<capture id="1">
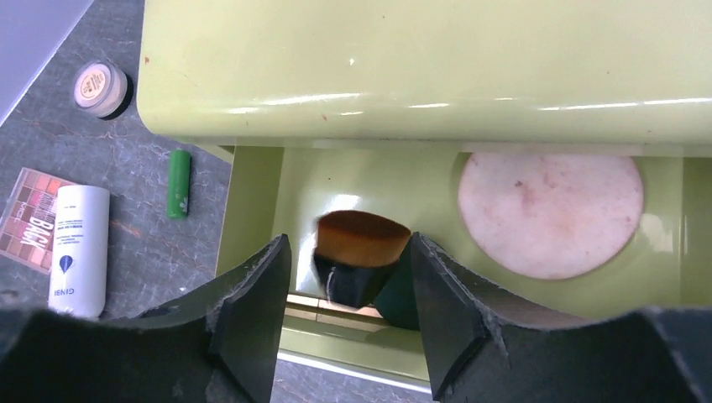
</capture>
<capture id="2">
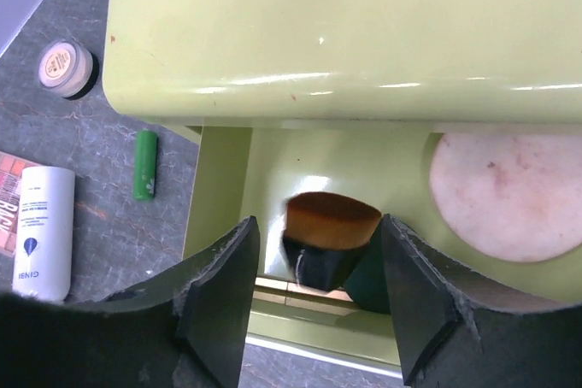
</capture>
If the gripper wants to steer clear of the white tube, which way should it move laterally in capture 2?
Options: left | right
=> right
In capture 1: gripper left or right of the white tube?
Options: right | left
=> right
